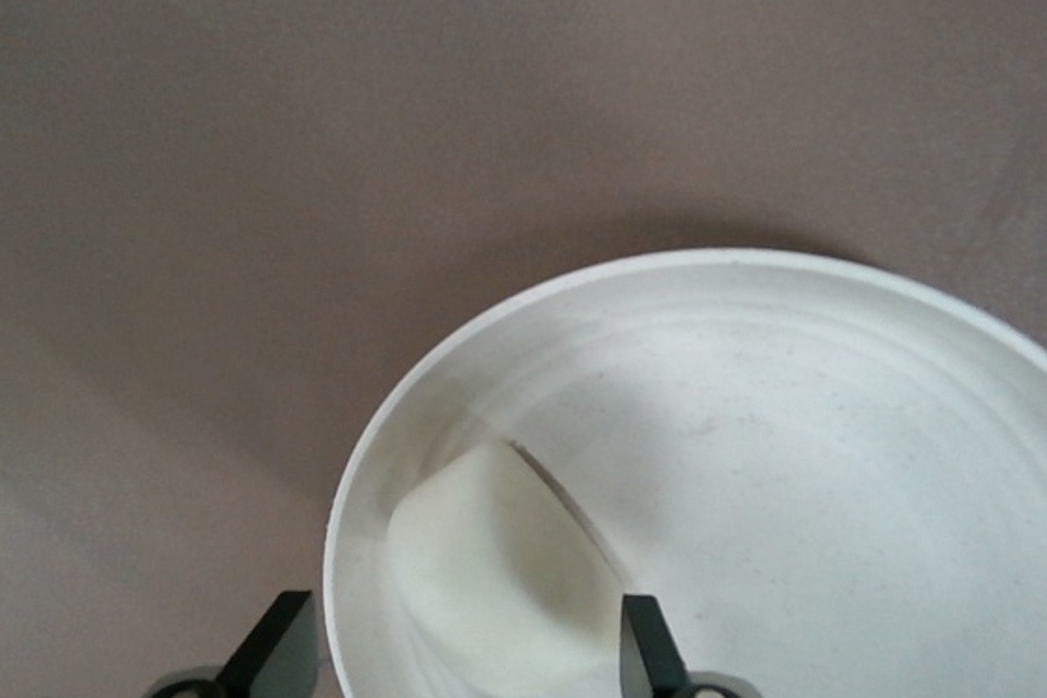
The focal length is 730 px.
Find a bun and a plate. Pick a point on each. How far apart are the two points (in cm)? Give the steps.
Bun: pixel (497, 579), depth: about 18.3 cm
Plate: pixel (805, 486), depth: about 17.2 cm
Difference in the image plane: about 7.8 cm
Depth difference = 18.3 - 17.2 = 1.1 cm
Straight-line distance = sqrt(difference in the image plane^2 + depth difference^2) = sqrt(7.8^2 + 1.1^2) = 7.9 cm
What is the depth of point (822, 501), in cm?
17.2
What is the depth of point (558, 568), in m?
0.184
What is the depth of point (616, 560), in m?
0.190
